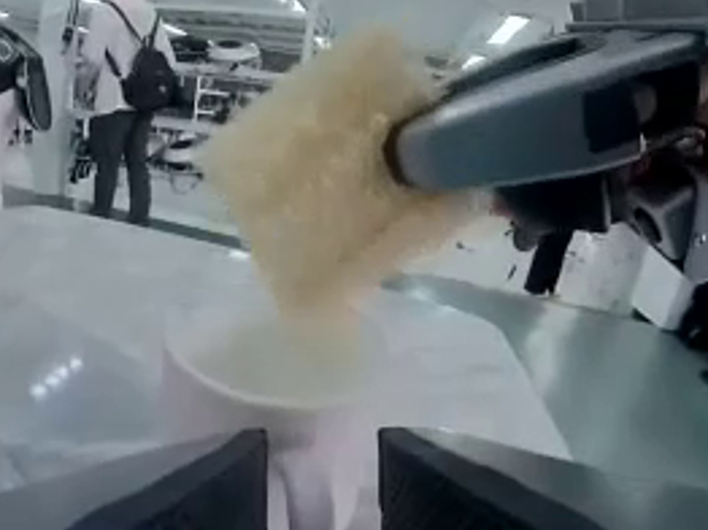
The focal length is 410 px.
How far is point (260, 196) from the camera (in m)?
0.129
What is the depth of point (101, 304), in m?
0.314
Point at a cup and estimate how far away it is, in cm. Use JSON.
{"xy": [320, 436], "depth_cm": 11.1}
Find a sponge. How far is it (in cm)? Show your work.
Pixel: (325, 220)
Endpoints: (279, 83), (403, 263)
Size in pixels = sqrt((403 - 279)^2 + (263 - 83)^2) = 219 px
Actual size ≈ 7.3 cm
Depth = focal length * actual size / size in pixels = 410 * 7.3 / 219 = 13.7 cm
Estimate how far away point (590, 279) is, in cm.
291.6
